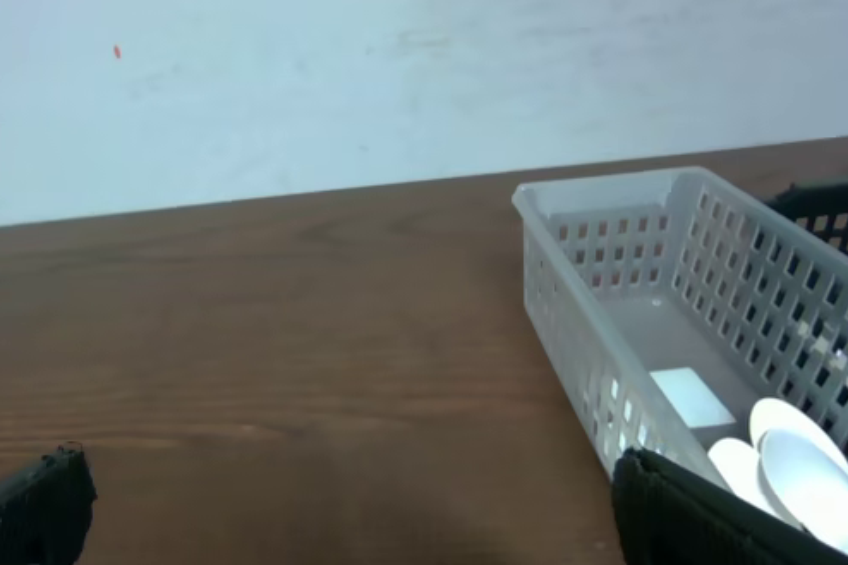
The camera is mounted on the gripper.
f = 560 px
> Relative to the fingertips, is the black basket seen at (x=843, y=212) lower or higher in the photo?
In the photo, the black basket seen at (x=843, y=212) appears higher than the fingertips.
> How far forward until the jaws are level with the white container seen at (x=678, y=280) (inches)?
Approx. 10.8 inches.
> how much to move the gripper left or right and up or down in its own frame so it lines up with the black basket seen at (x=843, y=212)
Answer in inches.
The sideways and vertical offset from the gripper's axis to the black basket seen at (x=843, y=212) is 12.0 inches to the right and 1.5 inches down.
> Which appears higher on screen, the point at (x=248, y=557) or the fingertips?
In the picture, the fingertips appear higher than the point at (x=248, y=557).
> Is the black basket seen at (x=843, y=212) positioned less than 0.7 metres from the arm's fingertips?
Yes.
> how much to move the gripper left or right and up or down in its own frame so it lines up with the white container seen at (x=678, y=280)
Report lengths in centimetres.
The gripper should go 22.9 centimetres to the right and 9.5 centimetres down.
